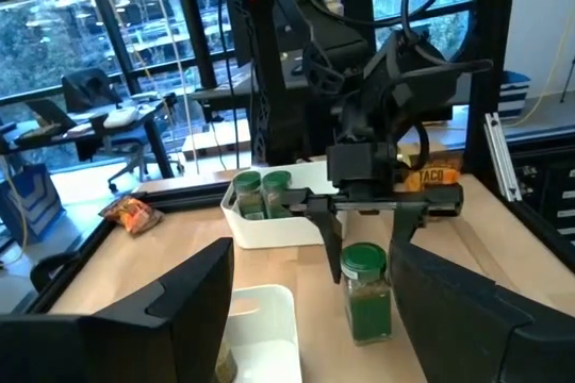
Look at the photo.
Input: Would a camera move just long enough to touch the green-lid jar at (x=276, y=181) be too short to touch the green-lidded jar at (x=364, y=255)?
Output: No.
Input: Seen from the camera, does reaching the green-lid jar at (x=276, y=181) from its left put the hand between the green-lidded jar at (x=364, y=255) and the green-lid jar at (x=276, y=181)?
Output: No.
Input: A robot must reject the incorrect claim about distance to the camera. Which does it reject: the green-lidded jar at (x=364, y=255) is nearer or the green-lid jar at (x=276, y=181) is nearer?
Output: The green-lid jar is nearer.
Input: If the green-lid jar at (x=276, y=181) were slid straight toward the green-lidded jar at (x=364, y=255), would it move right or left across the image?
Output: Right.
